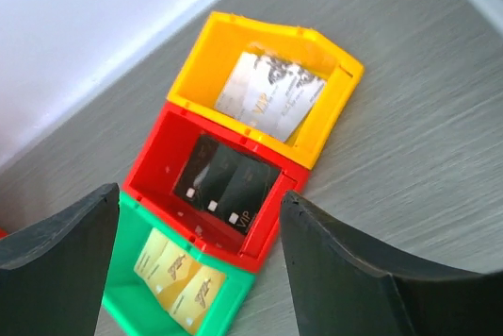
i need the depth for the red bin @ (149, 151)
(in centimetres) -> 44.0
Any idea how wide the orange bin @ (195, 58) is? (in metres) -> 0.121
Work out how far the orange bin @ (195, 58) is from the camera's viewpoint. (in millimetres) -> 435
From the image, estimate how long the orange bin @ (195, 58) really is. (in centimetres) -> 18.3
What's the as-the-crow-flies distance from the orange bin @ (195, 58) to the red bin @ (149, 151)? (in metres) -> 0.122
